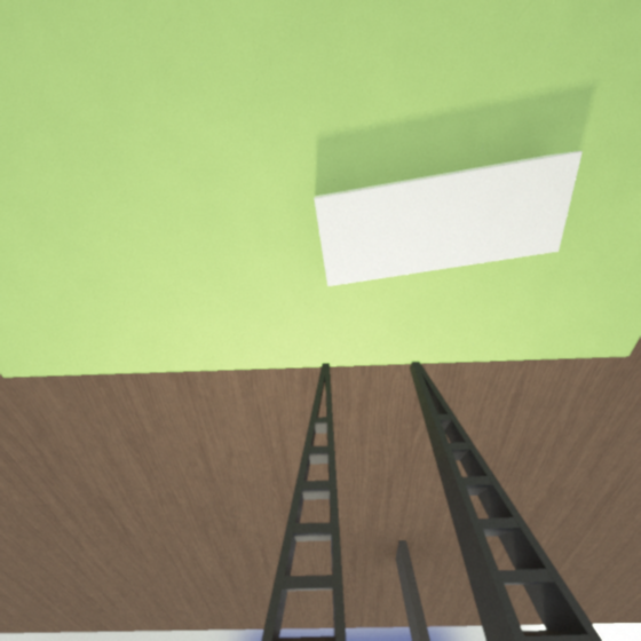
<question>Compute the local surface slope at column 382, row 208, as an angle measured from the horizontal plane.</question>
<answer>0°.</answer>
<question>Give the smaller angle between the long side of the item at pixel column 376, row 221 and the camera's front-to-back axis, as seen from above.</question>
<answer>81°.</answer>
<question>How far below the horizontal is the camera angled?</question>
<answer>63°.</answer>
